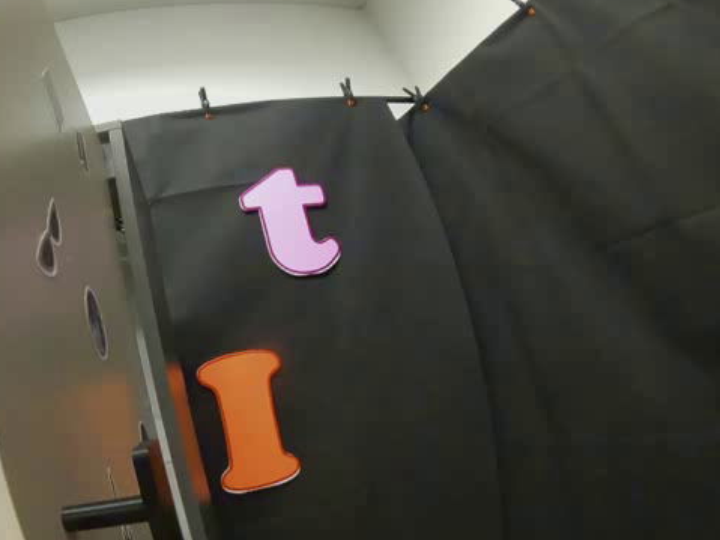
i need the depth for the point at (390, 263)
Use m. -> Roughly 1.26 m.
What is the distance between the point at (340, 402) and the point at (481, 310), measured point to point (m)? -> Roughly 0.50 m.
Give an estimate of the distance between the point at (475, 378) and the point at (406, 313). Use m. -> Roughly 0.27 m.
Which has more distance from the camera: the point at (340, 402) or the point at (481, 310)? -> The point at (481, 310).
